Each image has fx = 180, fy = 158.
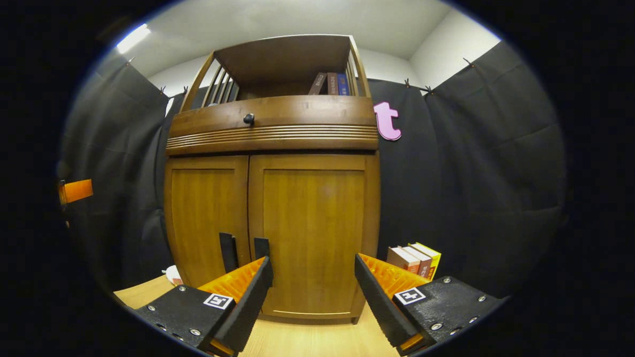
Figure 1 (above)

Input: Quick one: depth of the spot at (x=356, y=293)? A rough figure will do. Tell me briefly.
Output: 33 centimeters from the camera.
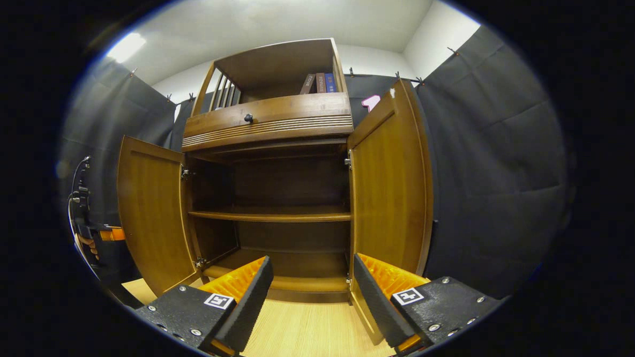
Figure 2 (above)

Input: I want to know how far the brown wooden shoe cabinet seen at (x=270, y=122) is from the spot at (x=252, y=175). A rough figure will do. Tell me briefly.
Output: It comes to 49 centimeters.
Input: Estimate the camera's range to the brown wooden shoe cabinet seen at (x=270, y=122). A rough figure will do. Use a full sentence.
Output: The brown wooden shoe cabinet seen at (x=270, y=122) sits about 45 centimeters away.
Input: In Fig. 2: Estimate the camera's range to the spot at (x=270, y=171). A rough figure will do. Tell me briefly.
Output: 87 centimeters, roughly.
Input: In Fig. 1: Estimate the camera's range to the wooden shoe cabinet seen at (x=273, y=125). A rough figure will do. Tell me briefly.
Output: Approximately 36 centimeters.
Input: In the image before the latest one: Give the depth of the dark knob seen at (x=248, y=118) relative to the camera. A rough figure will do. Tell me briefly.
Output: The dark knob seen at (x=248, y=118) sits about 34 centimeters away.
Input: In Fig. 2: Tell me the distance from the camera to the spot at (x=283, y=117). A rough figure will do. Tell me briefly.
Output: 45 centimeters, roughly.
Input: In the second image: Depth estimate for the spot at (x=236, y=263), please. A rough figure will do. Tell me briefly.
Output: Close to 62 centimeters.
